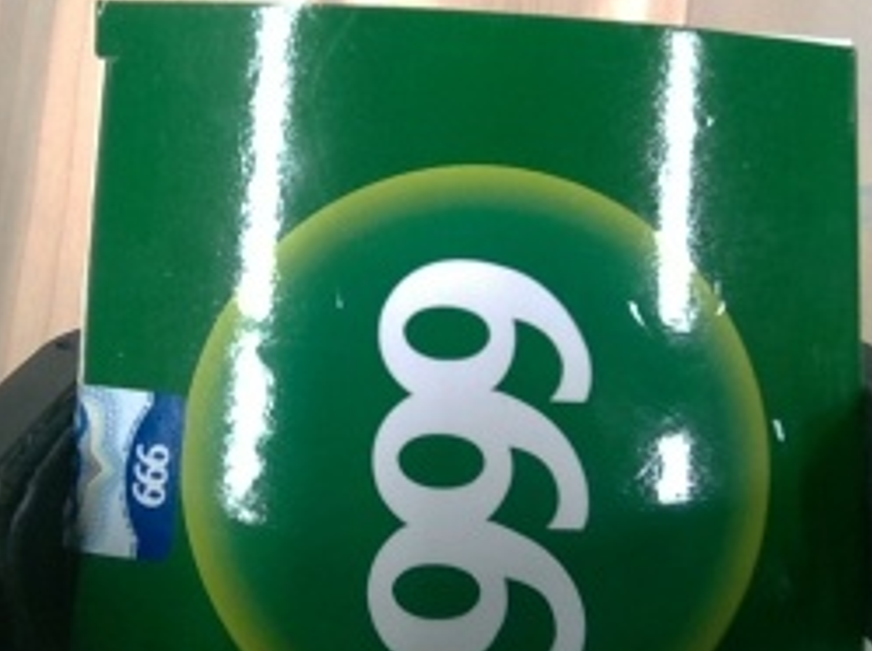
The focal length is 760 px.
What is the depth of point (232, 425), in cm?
7.1
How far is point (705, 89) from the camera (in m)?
0.072
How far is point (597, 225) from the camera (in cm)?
7.1
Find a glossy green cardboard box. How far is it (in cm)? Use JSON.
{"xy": [471, 491], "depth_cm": 7.1}
